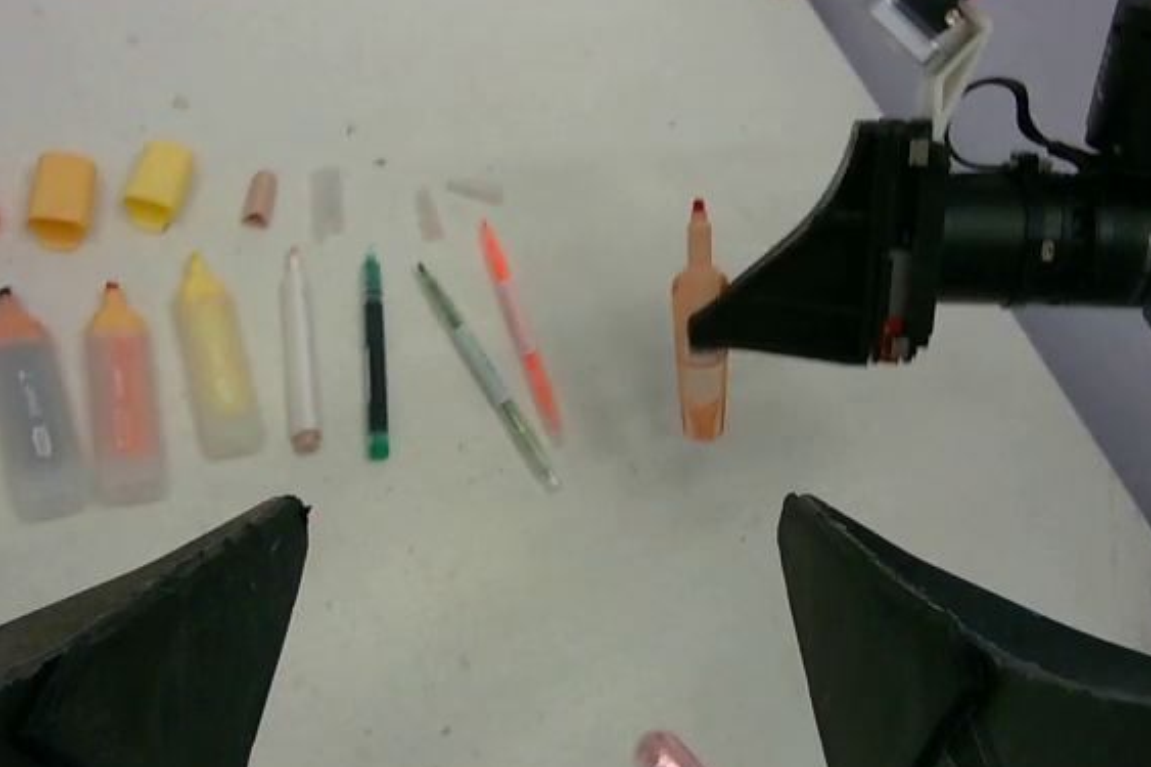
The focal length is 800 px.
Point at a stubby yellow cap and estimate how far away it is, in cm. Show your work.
Position in the image: (156, 191)
Opposite edges: (139, 225), (178, 144)
Size in the image = sqrt((178 - 139)**2 + (225 - 144)**2) = 90 px
True size ~ 4.5 cm
Depth = focal length * true size / size in the image = 800 * 4.5 / 90 = 40.0 cm
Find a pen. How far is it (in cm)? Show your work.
Position in the image: (436, 297)
Opposite edges: (418, 264), (555, 487)
Size in the image = sqrt((555 - 418)**2 + (487 - 264)**2) = 262 px
True size ~ 14.5 cm
Depth = focal length * true size / size in the image = 800 * 14.5 / 262 = 44.3 cm
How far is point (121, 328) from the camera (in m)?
0.347
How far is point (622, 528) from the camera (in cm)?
43.0
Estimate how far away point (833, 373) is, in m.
0.569
